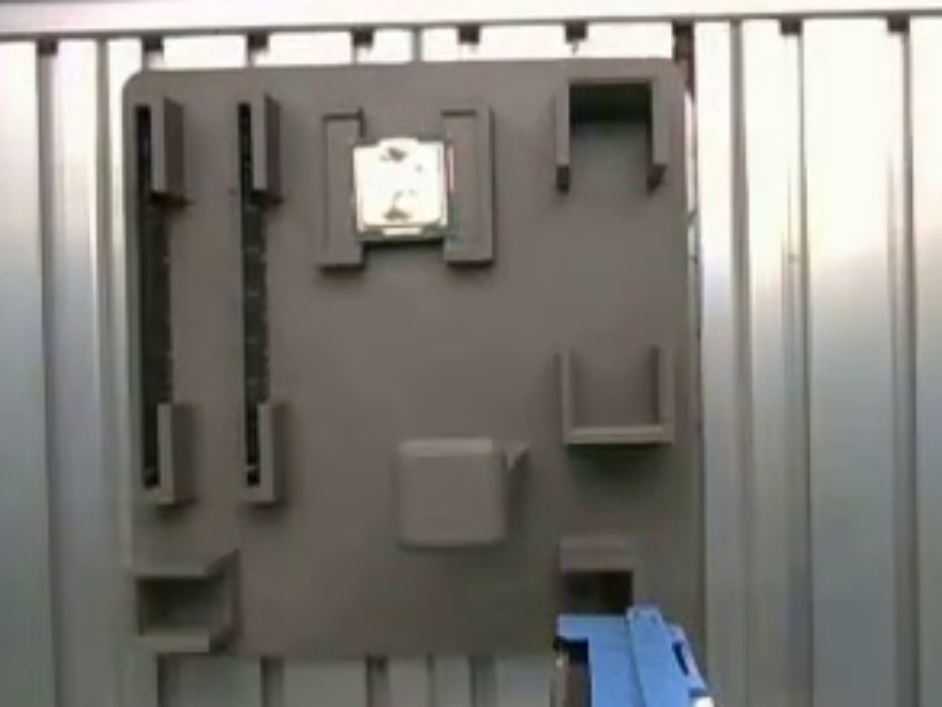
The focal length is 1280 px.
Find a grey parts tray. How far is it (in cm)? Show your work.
Pixel: (416, 348)
Edge pixels: (409, 68), (418, 650)
Size in the image = √((418 − 409)² + (650 − 68)²) = 582 px
Actual size ≈ 21.3 cm
Distance = focal length × actual size / size in the image = 1280 × 21.3 / 582 = 46.8 cm
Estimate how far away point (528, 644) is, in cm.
46.8
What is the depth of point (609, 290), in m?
0.463
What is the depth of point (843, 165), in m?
0.470
